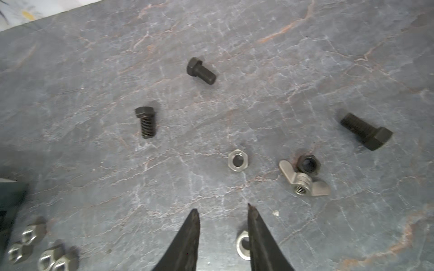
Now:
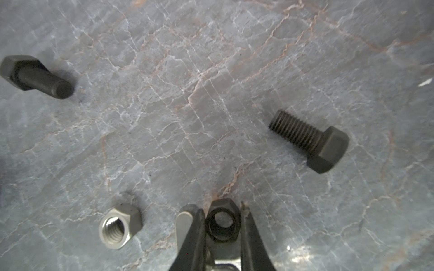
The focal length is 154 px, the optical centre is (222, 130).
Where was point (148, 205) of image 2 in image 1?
[253, 154]
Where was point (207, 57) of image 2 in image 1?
[302, 78]
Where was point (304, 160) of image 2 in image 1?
[360, 145]
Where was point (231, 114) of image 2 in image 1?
[314, 112]
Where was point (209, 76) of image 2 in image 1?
[302, 88]
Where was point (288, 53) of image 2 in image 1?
[355, 84]
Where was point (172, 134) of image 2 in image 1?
[275, 116]
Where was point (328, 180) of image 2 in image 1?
[374, 160]
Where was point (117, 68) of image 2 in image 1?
[244, 74]
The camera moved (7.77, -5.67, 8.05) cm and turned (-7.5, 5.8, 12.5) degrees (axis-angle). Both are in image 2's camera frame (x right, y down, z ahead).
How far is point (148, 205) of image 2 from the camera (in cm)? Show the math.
Match in image 1: (253, 154)
Lens distortion: small
Corrected for the turn = (253, 154) rotated by (7.5, -5.8, -12.5) degrees = (239, 128)
Shift in x = 239 − 148 = 91 px
Pixels from centre = 239 − 222 = 17 px
Depth = (focal length × move right − pixels from centre × move ahead) / shift = (154 × 7.77 − 17 × 8.05) / 91 = (1196.58 − 136.85) / 91 = 1059.73 / 91 = 11.6 cm
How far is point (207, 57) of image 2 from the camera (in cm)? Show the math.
Match in image 1: (302, 78)
Lens distortion: small, but non-square pixels can throw off triangulation
Estimated depth ≈ 11.9 cm
